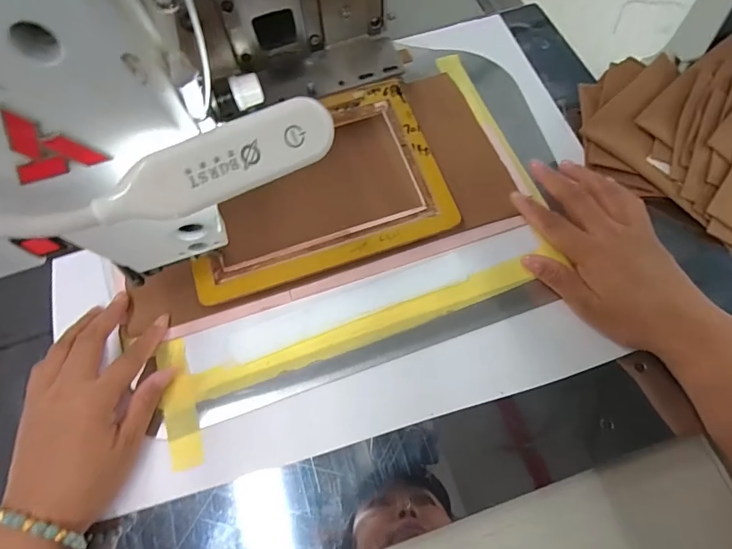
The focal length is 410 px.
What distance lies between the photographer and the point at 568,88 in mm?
421

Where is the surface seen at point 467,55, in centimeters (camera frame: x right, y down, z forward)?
(11.1, -24.0, 44.8)

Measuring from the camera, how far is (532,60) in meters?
0.44

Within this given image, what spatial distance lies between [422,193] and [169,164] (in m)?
0.24

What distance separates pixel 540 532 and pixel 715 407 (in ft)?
0.49

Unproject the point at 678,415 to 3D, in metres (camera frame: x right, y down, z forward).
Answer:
(0.236, 0.106, 0.309)

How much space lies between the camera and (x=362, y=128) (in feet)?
1.31

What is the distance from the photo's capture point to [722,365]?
0.891 feet

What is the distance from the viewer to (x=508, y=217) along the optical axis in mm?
368

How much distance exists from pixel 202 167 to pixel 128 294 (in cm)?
23.0

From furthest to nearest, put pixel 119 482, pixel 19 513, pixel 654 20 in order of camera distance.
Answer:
pixel 654 20
pixel 119 482
pixel 19 513

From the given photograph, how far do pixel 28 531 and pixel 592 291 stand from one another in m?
0.41

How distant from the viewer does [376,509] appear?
0.57 meters

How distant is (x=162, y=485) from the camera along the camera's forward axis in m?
0.30

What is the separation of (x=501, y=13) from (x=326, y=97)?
0.25 m

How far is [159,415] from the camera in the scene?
31.5 centimetres

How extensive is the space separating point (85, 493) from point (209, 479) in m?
0.08

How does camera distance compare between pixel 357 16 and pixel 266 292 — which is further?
pixel 357 16

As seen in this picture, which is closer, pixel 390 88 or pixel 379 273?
pixel 379 273

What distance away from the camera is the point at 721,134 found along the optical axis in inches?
14.34

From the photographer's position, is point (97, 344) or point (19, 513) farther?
point (97, 344)

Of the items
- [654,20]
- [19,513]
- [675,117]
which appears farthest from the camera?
[654,20]

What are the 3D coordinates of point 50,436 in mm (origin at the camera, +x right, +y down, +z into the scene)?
(-205, 105, 267)
